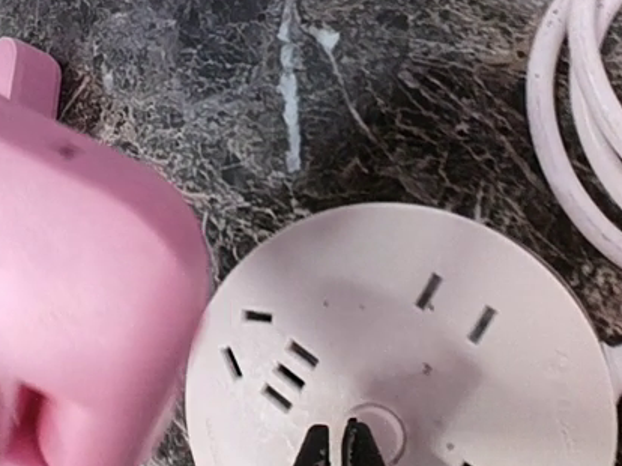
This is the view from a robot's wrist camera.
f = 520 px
Would you say my fingertips are to the right of the pink plug @ (35, 250)? (Y/N)
Answer:
Y
Which way in the image, up or down, should the robot move the pink triangular socket @ (11, 68) to put it at the pink plug @ (35, 250)?
Answer:
Down
Quick check: is the pink triangular socket @ (11, 68) to the right of the end effector? (Y/N)
Answer:
N
